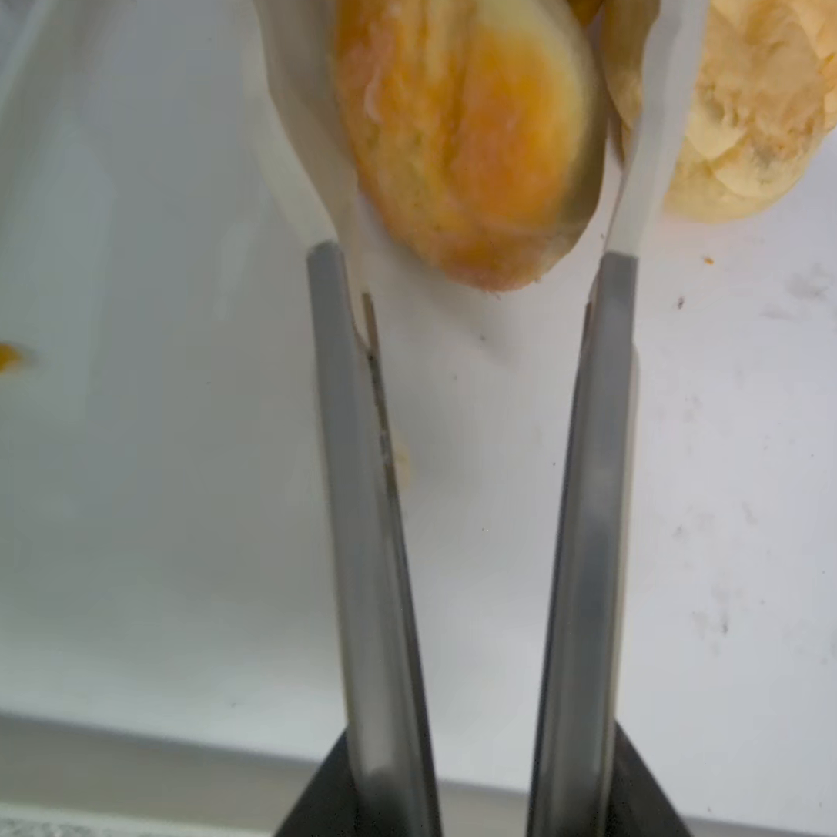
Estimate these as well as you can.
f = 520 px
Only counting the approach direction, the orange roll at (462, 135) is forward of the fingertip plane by 5.0 centimetres.
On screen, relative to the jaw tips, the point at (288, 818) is lower.
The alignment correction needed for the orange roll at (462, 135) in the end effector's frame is 0.2 centimetres left and 9.3 centimetres up.
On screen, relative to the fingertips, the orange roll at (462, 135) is higher.
